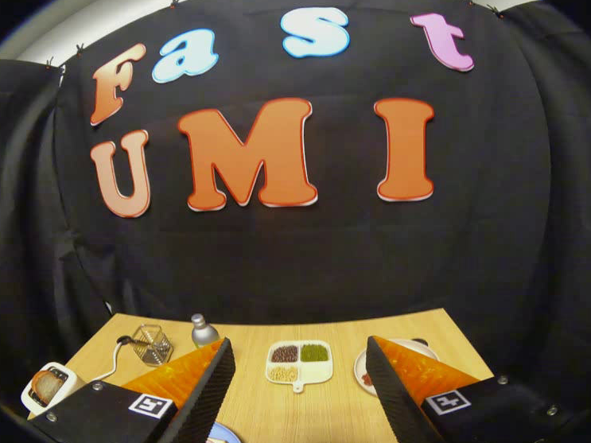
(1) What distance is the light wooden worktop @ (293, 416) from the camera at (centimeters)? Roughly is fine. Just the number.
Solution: 38
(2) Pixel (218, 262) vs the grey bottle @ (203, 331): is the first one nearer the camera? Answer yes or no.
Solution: no
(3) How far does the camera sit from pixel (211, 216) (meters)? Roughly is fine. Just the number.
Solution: 0.71
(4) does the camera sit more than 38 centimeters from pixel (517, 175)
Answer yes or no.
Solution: yes
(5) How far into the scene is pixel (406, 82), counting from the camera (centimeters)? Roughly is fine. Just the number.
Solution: 53
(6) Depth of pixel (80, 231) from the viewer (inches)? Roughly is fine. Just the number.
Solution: 34
